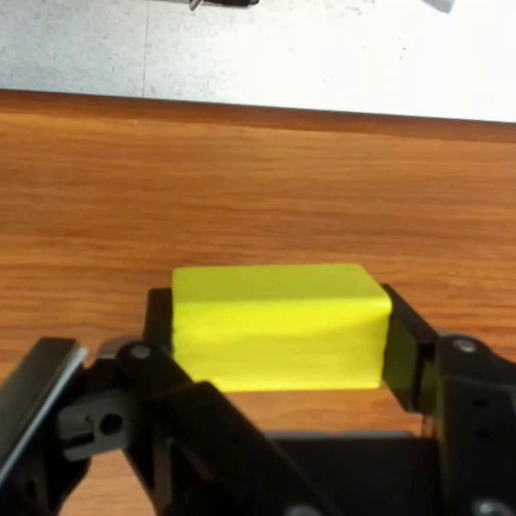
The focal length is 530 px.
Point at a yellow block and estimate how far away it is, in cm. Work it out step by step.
Pixel: (277, 352)
Edges: (280, 265), (283, 390)
Apparent size = sqrt((283 - 280)**2 + (390 - 265)**2) = 125 px
Real size ~ 3.9 cm
Depth = focal length * real size / apparent size = 530 * 3.9 / 125 = 16.5 cm
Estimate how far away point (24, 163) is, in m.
0.207
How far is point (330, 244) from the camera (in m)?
0.232
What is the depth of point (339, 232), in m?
0.230
